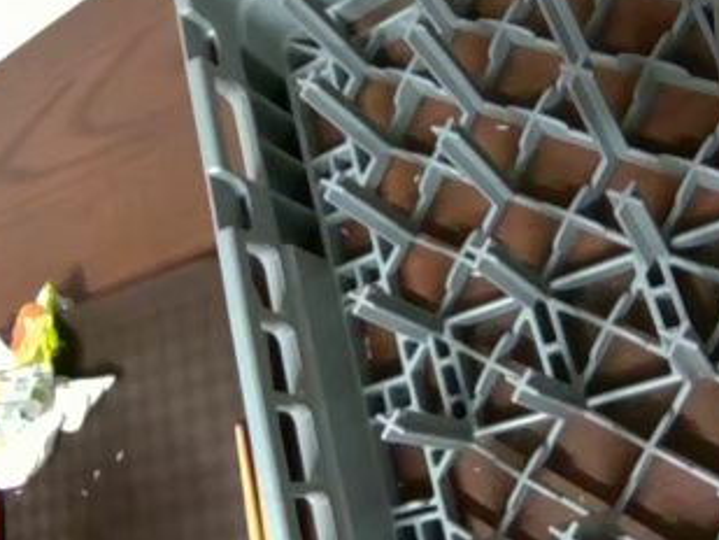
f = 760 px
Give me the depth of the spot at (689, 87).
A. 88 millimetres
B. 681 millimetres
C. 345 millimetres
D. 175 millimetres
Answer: C. 345 millimetres
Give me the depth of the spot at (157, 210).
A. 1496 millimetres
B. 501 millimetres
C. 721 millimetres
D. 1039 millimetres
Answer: B. 501 millimetres
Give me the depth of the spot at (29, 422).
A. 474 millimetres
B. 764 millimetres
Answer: A. 474 millimetres
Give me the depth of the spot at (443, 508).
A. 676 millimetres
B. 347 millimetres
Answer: B. 347 millimetres
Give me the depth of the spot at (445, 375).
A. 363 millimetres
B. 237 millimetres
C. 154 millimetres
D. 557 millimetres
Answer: A. 363 millimetres
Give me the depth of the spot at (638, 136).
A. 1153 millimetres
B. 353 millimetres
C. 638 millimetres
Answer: B. 353 millimetres
